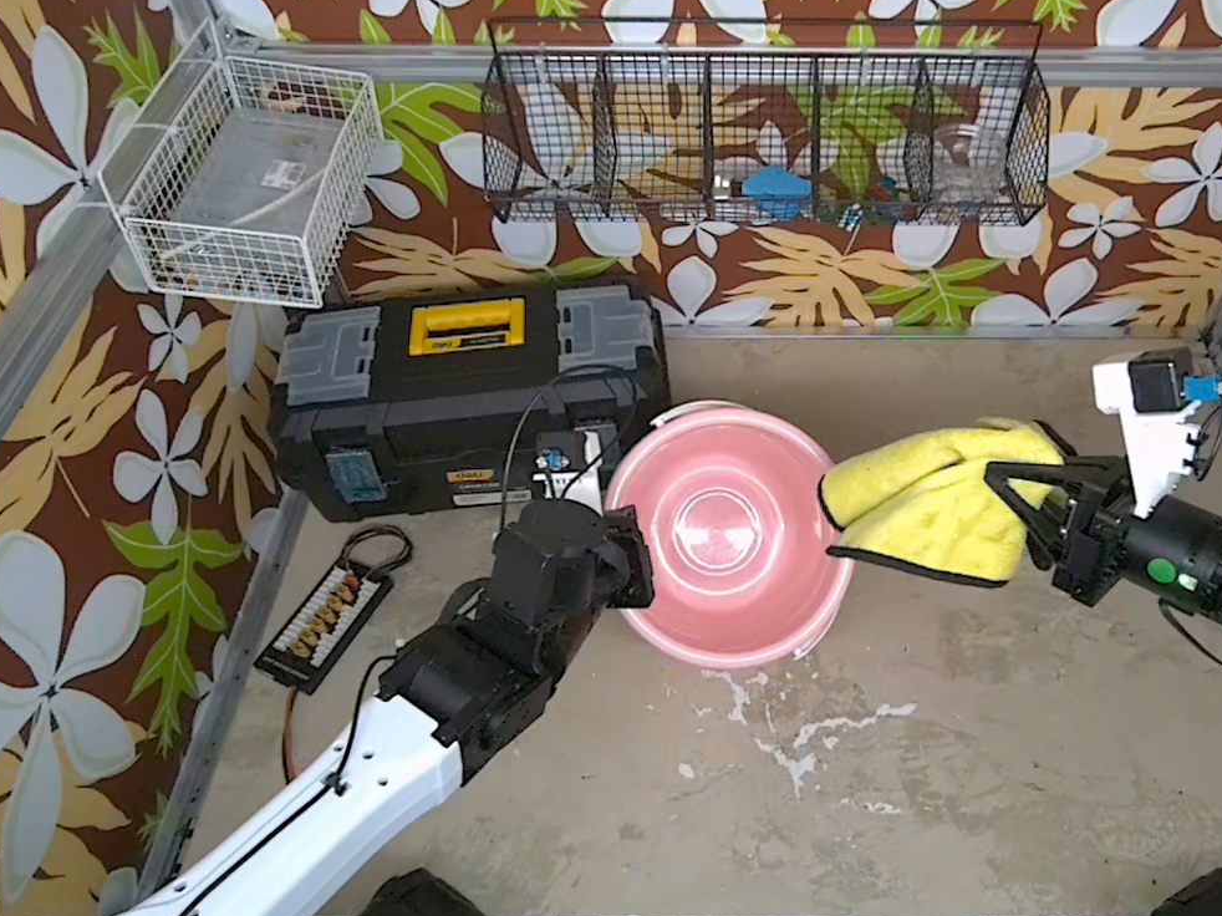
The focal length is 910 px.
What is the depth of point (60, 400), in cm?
73.5
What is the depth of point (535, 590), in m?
0.559
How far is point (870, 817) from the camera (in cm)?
84.5
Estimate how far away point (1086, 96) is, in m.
1.000
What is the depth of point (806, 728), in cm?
89.9
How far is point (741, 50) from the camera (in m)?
0.942
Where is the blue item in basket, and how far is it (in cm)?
(777, 191), 96.2 cm
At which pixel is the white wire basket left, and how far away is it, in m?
(244, 178), 0.870 m
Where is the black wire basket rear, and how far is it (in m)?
(712, 118), 0.987 m
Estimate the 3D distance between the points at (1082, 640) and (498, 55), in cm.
84.9
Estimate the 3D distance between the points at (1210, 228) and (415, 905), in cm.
112.9
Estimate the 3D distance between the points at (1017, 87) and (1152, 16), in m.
0.150
